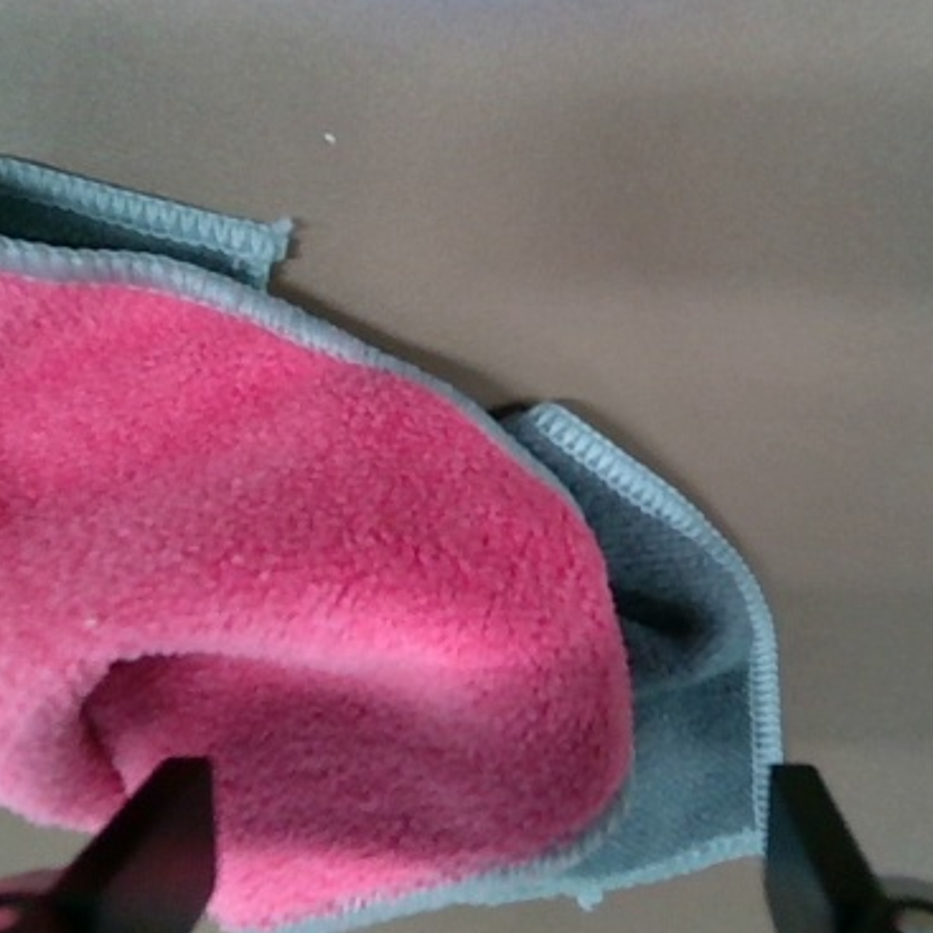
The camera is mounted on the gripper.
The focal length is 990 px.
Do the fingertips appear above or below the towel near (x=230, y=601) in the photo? below
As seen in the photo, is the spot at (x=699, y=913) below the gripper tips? yes
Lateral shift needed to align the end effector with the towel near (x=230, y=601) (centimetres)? left by 3.3
